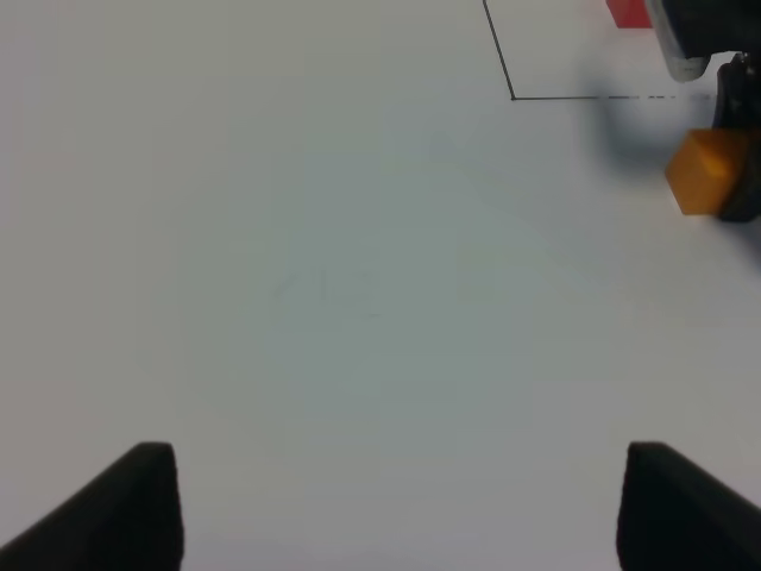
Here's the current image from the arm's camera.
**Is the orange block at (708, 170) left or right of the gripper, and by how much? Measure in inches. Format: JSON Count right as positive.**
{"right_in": 7.9}

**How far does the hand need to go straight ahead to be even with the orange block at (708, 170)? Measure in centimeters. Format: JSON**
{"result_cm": 35.0}

